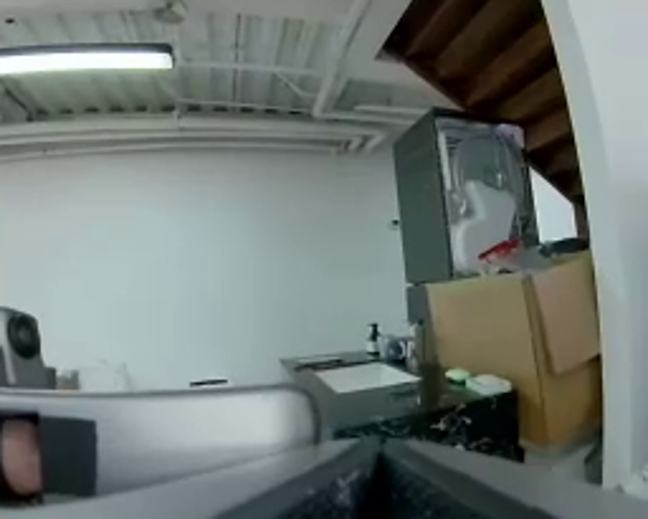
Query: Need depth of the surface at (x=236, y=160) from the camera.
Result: approximately 3.26 m
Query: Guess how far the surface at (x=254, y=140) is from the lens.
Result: approximately 3.16 m
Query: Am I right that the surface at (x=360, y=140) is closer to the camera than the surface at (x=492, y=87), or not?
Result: no
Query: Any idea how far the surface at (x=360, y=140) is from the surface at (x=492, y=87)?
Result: approximately 1.41 m
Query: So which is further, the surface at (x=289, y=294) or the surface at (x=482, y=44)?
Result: the surface at (x=289, y=294)
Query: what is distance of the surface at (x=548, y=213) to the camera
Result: approximately 2.57 m
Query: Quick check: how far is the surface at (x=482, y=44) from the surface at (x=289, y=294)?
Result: approximately 2.33 m
